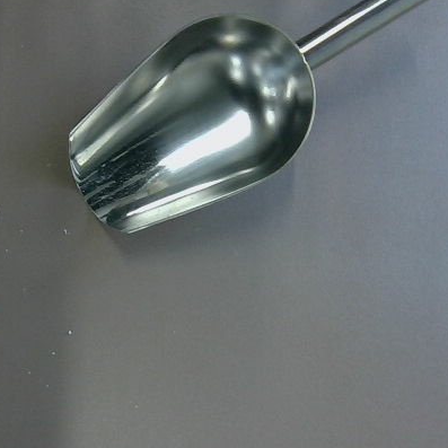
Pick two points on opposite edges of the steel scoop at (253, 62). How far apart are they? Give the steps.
Physical size ≈ 8.2 cm
Edge pixels: (217, 16), (307, 132)
Size in the image = √((307 − 217)² + (132 − 16)²) = 147 px
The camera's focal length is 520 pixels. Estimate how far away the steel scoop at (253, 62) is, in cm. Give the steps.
Distance = focal length × physical size / size in the image = 520 × 8.2 / 147 = 29.0 cm
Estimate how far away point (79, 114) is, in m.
0.330
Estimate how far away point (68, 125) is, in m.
0.330
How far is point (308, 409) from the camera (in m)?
0.325
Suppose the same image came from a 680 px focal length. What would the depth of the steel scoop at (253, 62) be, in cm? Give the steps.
Distance = focal length × physical size / size in the image = 680 × 8.2 / 147 = 37.9 cm
